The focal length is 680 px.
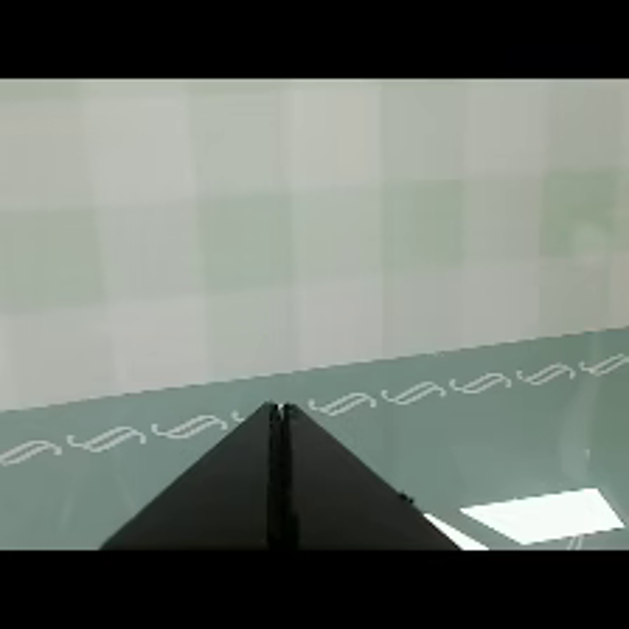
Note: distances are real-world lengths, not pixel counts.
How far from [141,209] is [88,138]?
0.108 ft

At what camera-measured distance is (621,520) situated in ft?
1.193

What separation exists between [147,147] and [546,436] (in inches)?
9.32

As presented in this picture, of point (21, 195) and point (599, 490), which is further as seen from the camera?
point (599, 490)

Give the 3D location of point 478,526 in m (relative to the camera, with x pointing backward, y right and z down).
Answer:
(-0.343, 0.094, 0.103)

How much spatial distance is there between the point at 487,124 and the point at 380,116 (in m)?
0.050

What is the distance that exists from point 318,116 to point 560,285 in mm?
143

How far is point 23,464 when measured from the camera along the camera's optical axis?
0.282m

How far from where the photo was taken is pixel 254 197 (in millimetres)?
281

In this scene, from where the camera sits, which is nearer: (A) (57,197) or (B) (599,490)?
(A) (57,197)

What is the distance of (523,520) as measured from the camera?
349 millimetres

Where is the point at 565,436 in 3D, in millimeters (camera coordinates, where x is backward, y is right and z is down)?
(-344, 139, 57)

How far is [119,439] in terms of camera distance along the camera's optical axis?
0.289m

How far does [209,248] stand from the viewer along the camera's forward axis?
28.1 centimetres

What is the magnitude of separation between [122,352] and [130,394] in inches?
0.74

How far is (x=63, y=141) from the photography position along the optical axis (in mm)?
259

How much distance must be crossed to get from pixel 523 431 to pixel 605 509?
7.1 cm

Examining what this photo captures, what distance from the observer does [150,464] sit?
295 mm

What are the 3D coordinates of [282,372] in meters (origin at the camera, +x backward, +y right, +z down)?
(-0.300, -0.005, 0.021)

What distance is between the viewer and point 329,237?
0.960 feet
